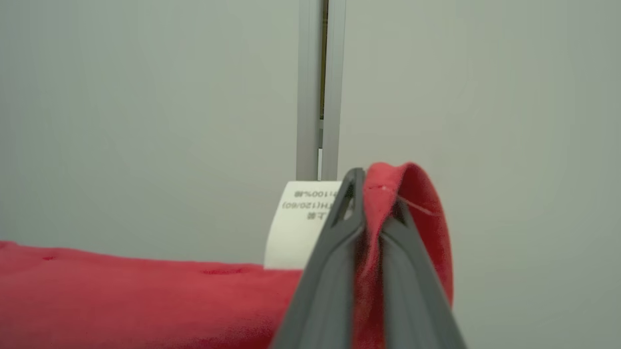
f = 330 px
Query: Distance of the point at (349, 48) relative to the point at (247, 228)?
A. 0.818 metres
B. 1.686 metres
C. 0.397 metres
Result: C. 0.397 metres
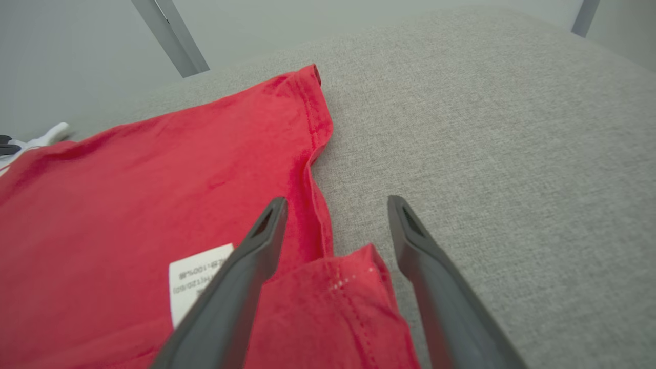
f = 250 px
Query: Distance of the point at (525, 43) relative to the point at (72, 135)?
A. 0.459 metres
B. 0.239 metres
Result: A. 0.459 metres
